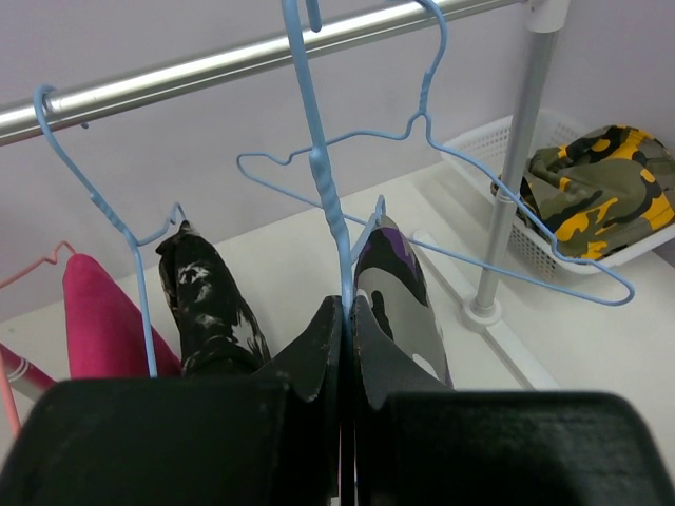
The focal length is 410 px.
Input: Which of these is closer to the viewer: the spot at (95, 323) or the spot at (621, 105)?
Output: Pretty sure it's the spot at (95, 323).
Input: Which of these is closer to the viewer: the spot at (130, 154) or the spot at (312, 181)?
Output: Pretty sure it's the spot at (130, 154).
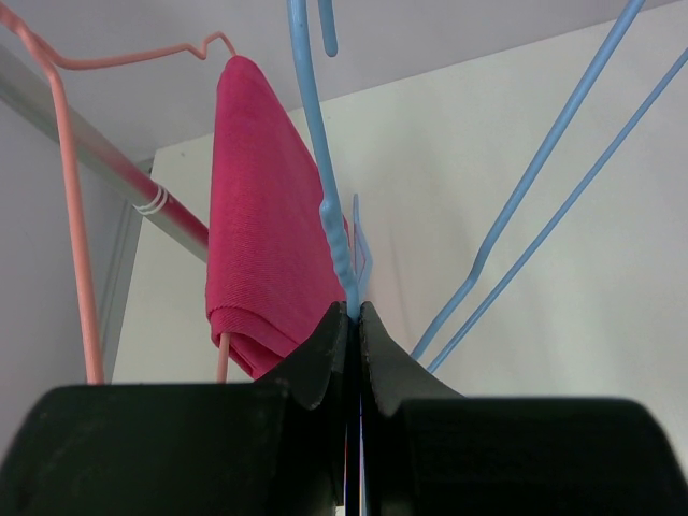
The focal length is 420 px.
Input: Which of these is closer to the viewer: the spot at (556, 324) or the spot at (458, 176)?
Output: Pretty sure it's the spot at (556, 324).
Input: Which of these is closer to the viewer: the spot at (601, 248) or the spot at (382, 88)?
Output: Pretty sure it's the spot at (601, 248).
